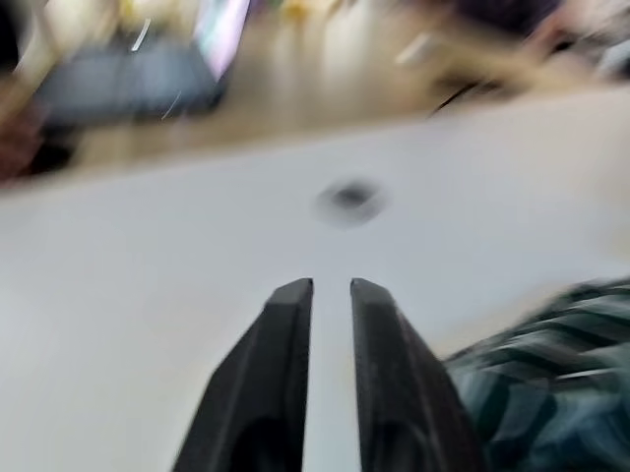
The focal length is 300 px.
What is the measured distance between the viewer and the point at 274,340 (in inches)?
2.61

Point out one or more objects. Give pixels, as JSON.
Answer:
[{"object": "T-shirt", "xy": [550, 364]}]

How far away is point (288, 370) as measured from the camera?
0.201ft

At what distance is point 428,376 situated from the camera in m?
0.06

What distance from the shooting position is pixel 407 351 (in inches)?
2.52

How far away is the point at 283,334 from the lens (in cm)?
6.7

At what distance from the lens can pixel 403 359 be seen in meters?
0.06

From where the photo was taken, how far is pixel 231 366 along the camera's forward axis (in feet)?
0.21

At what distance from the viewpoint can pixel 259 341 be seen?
2.61 inches
